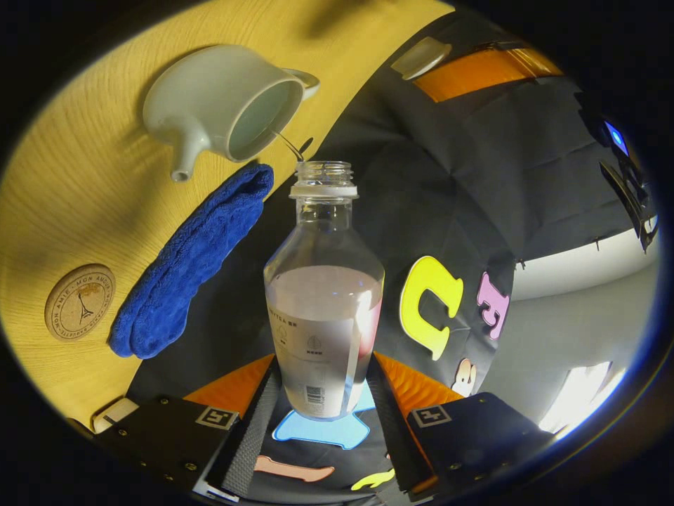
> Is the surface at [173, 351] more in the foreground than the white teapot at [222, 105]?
no
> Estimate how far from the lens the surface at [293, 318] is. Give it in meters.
The depth is 0.086 meters.
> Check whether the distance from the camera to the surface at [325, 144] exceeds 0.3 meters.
yes
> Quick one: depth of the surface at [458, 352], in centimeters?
I'd say 72.9 centimeters.
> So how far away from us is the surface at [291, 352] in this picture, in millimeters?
The depth is 94 millimeters.
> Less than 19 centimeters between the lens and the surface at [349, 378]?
yes
